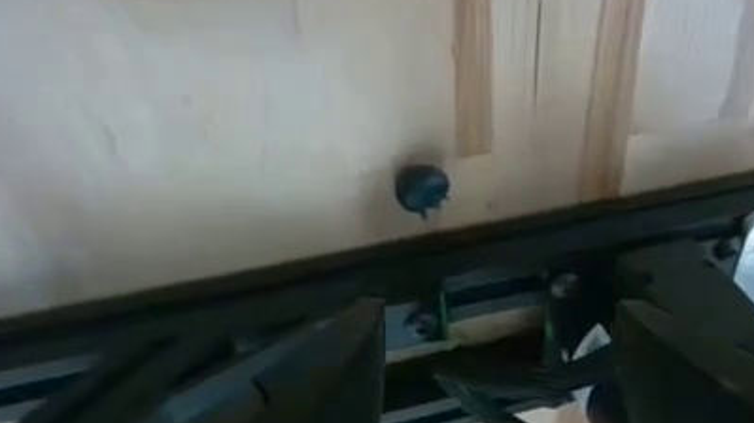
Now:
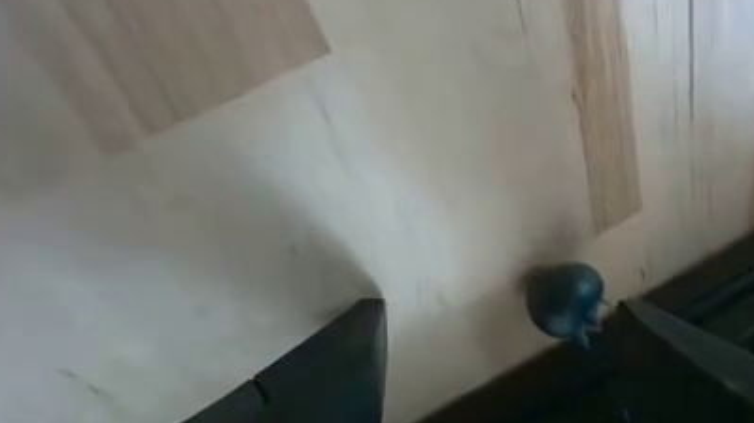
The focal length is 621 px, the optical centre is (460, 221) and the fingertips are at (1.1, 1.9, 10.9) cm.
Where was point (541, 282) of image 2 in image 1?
[406, 171]
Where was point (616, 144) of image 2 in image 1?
[478, 97]
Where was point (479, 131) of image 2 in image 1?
[386, 52]
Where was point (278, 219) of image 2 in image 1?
[252, 69]
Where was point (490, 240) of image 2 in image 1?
[380, 133]
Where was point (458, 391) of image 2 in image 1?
[340, 242]
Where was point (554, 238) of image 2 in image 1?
[426, 147]
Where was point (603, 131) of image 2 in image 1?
[470, 83]
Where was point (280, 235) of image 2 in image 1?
[251, 80]
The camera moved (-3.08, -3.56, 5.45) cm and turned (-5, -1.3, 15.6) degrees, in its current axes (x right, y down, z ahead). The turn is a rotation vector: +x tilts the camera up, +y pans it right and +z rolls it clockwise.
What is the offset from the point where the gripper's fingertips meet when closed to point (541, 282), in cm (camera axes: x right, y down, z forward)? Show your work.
In image 1: (406, 171)
Lens distortion: small
Corrected for the turn = (406, 171) rotated by (5, 1.3, -15.6) degrees = (401, 131)
Shift in y = 131 − 282 = -151 px
Pixels from centre = 131 − 221 = -90 px
Depth = (focal length × move down − pixels from centre × move ahead) / shift = (621 × (-3.56) − (-90) × 5.45) / (-151) = (-2210.76 − (-490.5)) / (-151) = -1720.26 / (-151) = 11.4 cm
Right of the camera = (x − centre x) × depth / focal length = (541 − 460) × 11.4 / 621 = 1.5 cm
Down from the camera = (y − centre y) × depth / focal length = (282 − 221) × 11.4 / 621 = 1.1 cm
Offset = (right, down, depth) − fingertips = (1.5, 1.1, 11.4) − (1.1, 1.9, 10.9) = (0.4, -0.8, 0.5) cm
Would closing now pinch that exact spot? maybe
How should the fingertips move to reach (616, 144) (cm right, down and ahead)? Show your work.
In image 1: (478, 97)
Lens distortion: small
Corrected for the turn = (478, 97) rotated by (5, 1.3, -15.6) degrees = (450, 38)
Shift in x = 450 − 616 = -166 px
Pixels from centre = 450 − 460 = -10 px
Depth = (focal length × move right − pixels from centre × move ahead) / shift = (621 × (-3.08) − (-10) × 5.45) / (-166) = (-1912.68 − (-54.5)) / (-166) = -1858.18 / (-166) = 11.2 cm
Right of the camera = (x − centre x) × depth / focal length = (616 − 460) × 11.2 / 621 = 2.8 cm
Down from the camera = (y − centre y) × depth / focal length = (144 − 221) × 11.2 / 621 = -1.4 cm
Offset = (right, down, depth) − fingertips = (2.8, -1.4, 11.2) − (1.1, 1.9, 10.9) = (1.7, -3.3, 0.3) cm
Would closing now pinch that exact spot? no
